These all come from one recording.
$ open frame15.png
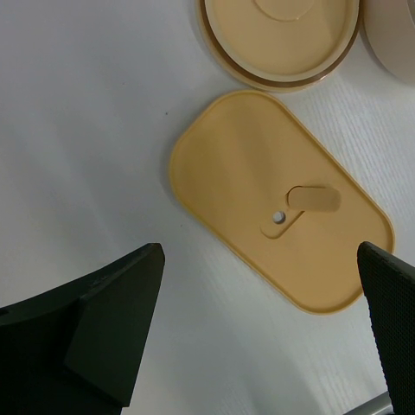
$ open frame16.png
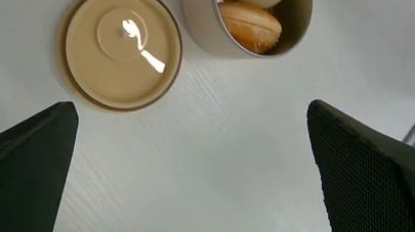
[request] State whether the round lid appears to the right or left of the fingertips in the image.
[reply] left
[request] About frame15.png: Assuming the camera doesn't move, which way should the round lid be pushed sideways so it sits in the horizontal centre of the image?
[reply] left
